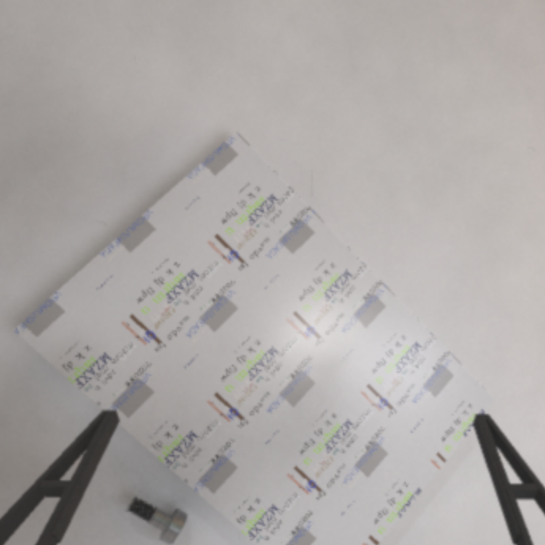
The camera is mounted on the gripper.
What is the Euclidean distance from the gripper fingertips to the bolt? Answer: 13.7 cm
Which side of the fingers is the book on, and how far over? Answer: Left: 2.5 cm
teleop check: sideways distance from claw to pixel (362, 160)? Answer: Right: 3.0 cm
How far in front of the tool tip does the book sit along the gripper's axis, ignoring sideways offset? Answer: 7.8 cm
